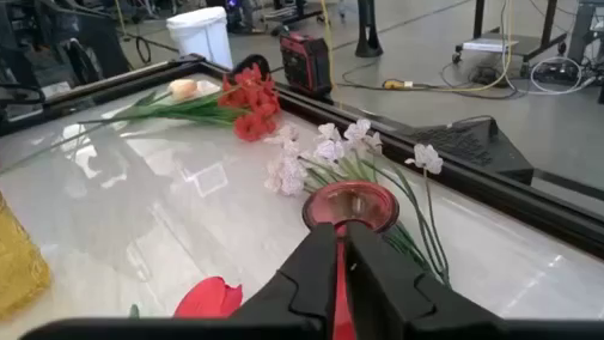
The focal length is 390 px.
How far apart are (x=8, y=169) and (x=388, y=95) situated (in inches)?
99.30

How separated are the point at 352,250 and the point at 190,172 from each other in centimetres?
36.9

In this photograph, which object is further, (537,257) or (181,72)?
(181,72)

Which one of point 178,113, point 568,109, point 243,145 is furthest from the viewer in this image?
point 568,109

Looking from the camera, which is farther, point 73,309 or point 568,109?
point 568,109

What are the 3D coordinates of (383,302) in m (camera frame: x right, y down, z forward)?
(0.014, 0.023, 0.066)

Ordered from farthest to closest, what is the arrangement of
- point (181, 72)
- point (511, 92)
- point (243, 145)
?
point (511, 92)
point (181, 72)
point (243, 145)

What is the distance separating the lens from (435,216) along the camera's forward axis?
314 mm

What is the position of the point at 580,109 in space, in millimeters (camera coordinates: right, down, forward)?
(1629, -353, 2230)

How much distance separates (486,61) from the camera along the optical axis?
9.585ft

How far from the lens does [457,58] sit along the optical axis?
2.982m

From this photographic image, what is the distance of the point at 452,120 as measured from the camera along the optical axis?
231.5 centimetres

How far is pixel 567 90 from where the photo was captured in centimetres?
244.9

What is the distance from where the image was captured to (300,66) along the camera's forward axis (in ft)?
9.529

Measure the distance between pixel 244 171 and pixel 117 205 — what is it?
134 mm

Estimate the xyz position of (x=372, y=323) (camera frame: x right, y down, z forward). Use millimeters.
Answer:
(13, 29, 73)

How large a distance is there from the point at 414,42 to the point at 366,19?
0.521 m

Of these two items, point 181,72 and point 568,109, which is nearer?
point 181,72

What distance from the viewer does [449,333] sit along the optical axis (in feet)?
0.145

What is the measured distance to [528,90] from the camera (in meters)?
2.534

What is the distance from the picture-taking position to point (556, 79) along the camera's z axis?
2.606 meters

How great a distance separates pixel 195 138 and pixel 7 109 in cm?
37.5

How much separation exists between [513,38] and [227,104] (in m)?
3.052
